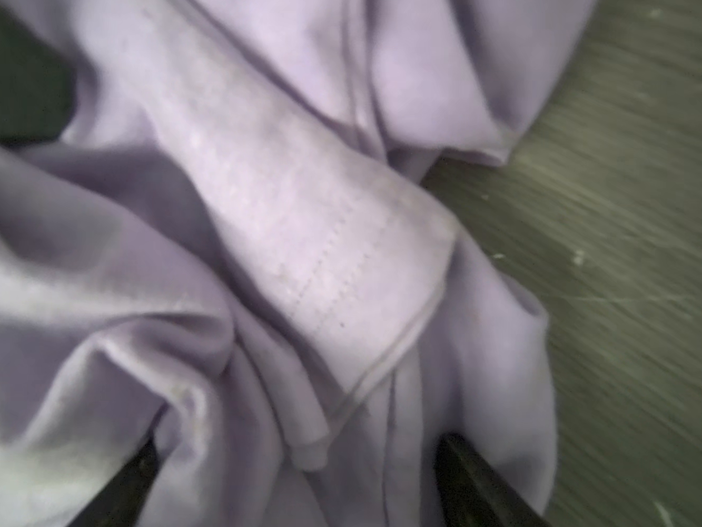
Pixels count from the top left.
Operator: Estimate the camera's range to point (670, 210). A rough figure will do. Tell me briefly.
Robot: Close to 4 in.
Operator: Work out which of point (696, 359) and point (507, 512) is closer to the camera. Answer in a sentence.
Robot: The nearer one is point (507, 512).
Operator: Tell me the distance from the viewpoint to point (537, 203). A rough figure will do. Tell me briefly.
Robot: Roughly 4 in from the viewpoint.
